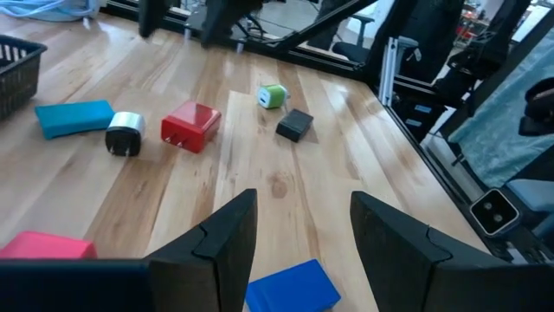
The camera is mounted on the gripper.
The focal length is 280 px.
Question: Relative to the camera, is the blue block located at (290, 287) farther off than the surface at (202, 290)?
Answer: Yes.

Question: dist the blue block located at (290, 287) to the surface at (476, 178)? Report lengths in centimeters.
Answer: Around 229.1 centimeters, point to point.

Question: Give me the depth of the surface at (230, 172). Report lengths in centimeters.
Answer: 30.1 centimeters.

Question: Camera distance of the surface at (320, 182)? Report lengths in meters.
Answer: Approximately 0.332 meters.

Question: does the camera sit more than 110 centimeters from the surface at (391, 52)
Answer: No.

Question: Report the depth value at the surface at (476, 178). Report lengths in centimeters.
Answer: The surface at (476, 178) sits about 200.1 centimeters away.

